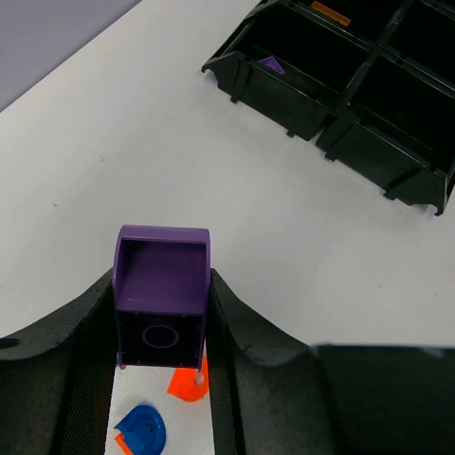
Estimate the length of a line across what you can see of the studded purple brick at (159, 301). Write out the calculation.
True span: about 5.6 cm
Edges: (157, 365), (163, 227)
Apparent span = sqrt((163 - 157)^2 + (365 - 227)^2) = 138 px
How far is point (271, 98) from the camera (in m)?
0.466
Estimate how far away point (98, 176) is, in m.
0.455
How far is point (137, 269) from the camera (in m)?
0.137
